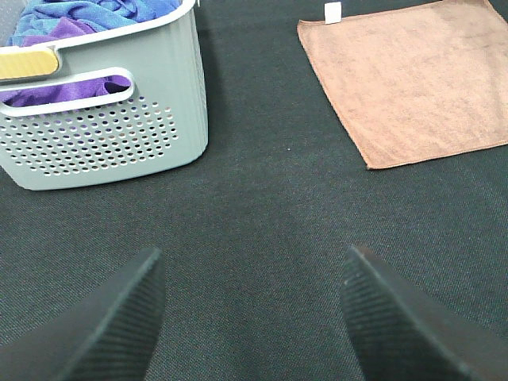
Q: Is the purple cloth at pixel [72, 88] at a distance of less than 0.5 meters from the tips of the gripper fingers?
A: yes
